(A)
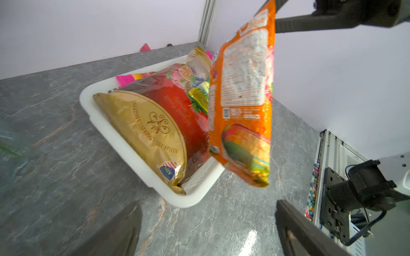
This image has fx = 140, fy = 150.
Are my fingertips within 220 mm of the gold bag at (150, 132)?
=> yep
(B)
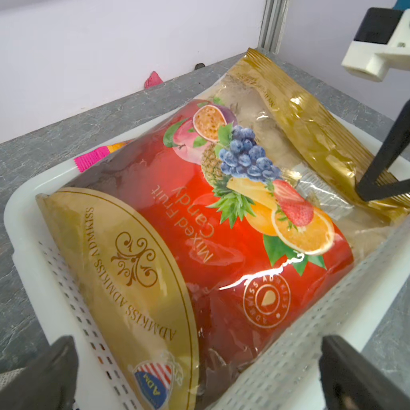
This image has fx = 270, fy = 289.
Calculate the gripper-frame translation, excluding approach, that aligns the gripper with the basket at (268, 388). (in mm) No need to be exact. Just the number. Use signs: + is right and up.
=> [50, -104]
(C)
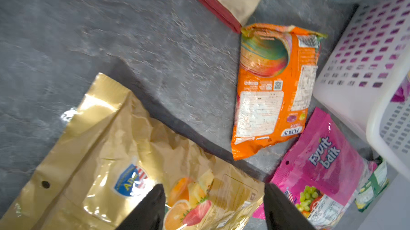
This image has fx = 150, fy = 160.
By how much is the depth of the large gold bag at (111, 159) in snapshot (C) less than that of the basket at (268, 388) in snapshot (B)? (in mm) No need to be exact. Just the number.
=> 45
